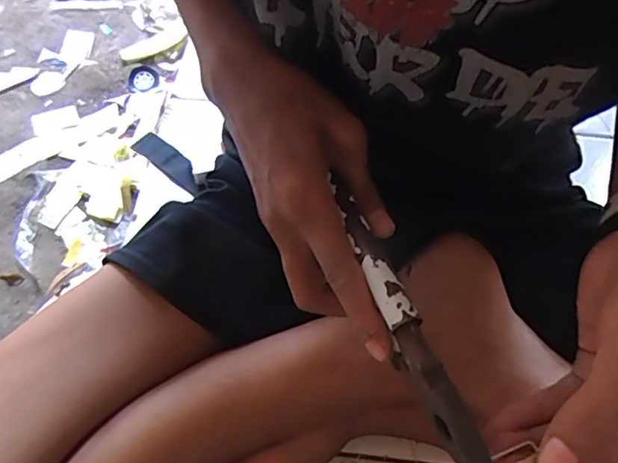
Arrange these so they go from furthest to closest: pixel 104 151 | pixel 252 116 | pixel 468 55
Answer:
pixel 104 151, pixel 252 116, pixel 468 55

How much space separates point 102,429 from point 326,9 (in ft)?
1.008

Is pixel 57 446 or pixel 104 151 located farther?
pixel 104 151

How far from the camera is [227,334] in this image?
1.403ft

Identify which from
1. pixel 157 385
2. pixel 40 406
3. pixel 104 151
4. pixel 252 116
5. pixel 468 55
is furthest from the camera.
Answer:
pixel 104 151

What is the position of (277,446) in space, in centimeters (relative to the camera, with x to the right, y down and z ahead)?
(-2.4, 16.2, 40.2)

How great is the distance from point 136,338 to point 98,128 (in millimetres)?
465

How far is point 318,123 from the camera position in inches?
11.82

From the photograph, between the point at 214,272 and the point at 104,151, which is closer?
the point at 214,272

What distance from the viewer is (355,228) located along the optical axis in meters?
0.296

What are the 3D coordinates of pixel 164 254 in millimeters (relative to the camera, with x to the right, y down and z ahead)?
(-110, 17, 412)

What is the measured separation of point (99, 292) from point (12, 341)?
0.070m

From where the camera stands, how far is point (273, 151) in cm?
29.9

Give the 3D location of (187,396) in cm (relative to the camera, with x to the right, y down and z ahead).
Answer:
(-8.8, 11.9, 38.5)

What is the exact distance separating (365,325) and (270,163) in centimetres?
10.2

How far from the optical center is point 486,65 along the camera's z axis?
0.278 m

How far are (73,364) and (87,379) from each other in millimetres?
14

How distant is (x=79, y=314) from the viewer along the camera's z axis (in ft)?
1.289

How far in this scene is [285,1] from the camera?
0.293m

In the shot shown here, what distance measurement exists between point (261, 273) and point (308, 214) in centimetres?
16.1

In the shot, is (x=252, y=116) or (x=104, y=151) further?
(x=104, y=151)

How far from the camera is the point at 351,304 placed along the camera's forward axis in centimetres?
27.5

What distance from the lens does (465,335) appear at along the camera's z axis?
0.387m
